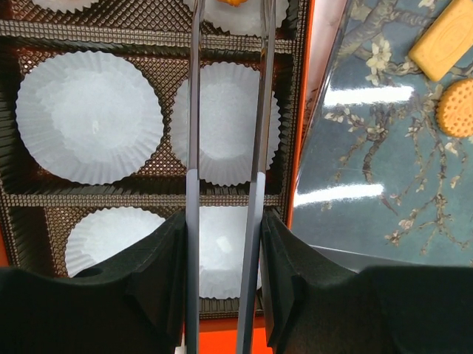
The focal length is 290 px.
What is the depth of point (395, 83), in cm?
23.5
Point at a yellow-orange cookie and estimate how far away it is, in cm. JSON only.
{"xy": [455, 106], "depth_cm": 23.5}
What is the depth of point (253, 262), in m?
0.12
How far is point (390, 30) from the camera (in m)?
0.22
